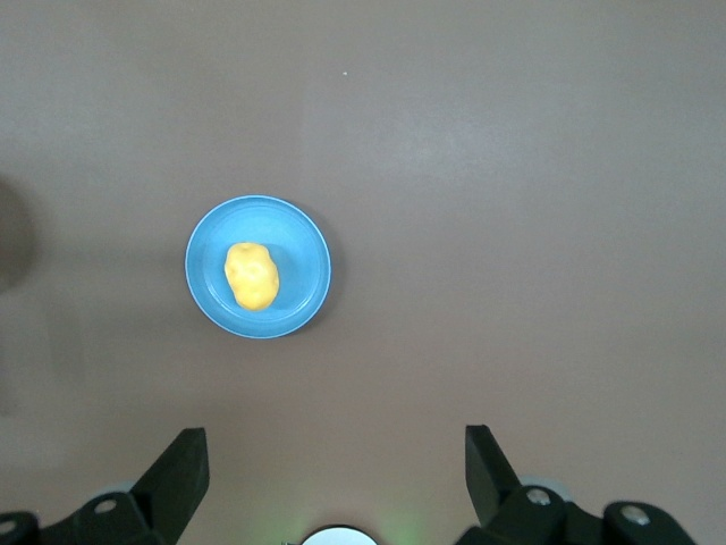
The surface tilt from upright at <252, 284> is 81°.
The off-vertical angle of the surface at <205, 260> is 72°.
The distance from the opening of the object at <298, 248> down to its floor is 1.5 cm.
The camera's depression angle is 80°.
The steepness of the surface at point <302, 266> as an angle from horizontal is 7°.
